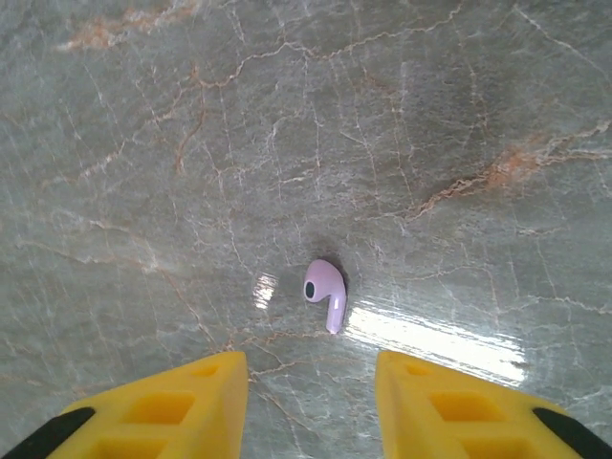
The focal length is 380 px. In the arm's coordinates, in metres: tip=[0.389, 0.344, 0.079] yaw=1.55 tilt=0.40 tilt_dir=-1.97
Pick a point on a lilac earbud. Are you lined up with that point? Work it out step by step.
Lilac earbud: at (323, 281)
Going straight down, the gripper lands at: (365, 276)
Offset right in the image ~ -0.012 m
Offset up in the image ~ 0.002 m
Image right, in the arm's axes = (cos(yaw), sin(yaw)) = (cos(1.55), sin(1.55)) = (0.021, 1.000)
Image up, in the arm's axes = (-sin(yaw), cos(yaw)) = (-1.000, 0.021)
Move = offset right * image right + offset up * image up = -0.012 * (0.021, 1.000) + 0.002 * (-1.000, 0.021) = (-0.002, -0.012) m
Goal = tip + move = (0.389, 0.344) + (-0.002, -0.012) = (0.387, 0.332) m
Distance to move = sqrt((-0.002)**2 + (-0.012)**2) = 0.012 m
Lined up (within 0.02 m)? 0.012 < 0.02, so yes
